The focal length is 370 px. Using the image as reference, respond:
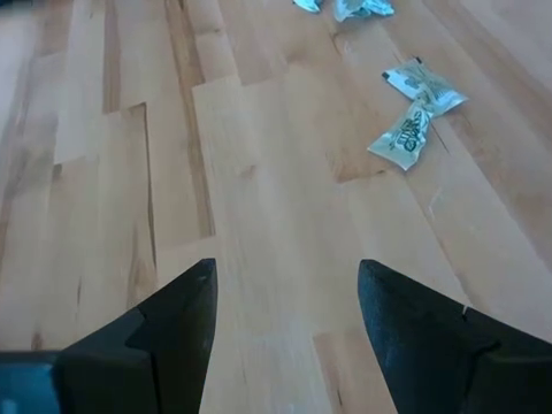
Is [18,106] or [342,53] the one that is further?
[18,106]

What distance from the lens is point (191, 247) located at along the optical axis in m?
0.247

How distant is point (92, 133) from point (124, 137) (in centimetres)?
3.5

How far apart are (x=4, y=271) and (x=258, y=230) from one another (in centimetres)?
19.0

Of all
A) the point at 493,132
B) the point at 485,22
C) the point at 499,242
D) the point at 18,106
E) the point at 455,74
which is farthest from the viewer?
the point at 18,106

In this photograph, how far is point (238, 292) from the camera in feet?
0.742

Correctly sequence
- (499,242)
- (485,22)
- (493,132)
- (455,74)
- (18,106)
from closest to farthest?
(499,242) → (493,132) → (455,74) → (485,22) → (18,106)

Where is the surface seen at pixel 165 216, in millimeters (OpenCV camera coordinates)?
(-80, 7, 263)

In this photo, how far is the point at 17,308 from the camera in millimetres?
242

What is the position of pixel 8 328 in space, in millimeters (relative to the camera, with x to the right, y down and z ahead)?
(-179, 81, 236)

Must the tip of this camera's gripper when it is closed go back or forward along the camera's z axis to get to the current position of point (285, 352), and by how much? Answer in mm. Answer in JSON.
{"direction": "forward", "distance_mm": 95}

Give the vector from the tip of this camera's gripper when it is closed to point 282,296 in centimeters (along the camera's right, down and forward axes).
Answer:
(0.0, 3.3, 11.2)

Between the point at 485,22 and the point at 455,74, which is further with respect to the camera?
the point at 485,22

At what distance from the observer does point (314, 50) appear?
330 millimetres

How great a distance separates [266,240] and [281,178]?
0.049 m

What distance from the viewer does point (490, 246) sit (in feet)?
0.718

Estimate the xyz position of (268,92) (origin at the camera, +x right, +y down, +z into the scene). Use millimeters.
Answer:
(-7, -96, 312)

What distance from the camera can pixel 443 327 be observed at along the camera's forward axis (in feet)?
0.225

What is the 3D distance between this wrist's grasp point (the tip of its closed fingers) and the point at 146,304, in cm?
4.7

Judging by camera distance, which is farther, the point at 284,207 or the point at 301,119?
the point at 301,119

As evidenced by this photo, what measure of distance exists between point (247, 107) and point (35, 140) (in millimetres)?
199

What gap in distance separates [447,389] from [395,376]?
20 mm

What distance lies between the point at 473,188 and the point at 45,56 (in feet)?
1.435

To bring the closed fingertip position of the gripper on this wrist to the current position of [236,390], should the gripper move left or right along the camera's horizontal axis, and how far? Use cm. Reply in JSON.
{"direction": "left", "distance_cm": 2.5}

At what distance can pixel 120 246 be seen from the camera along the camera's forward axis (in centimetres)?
25.6

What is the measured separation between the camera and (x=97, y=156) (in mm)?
305

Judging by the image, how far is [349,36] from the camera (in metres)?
0.332
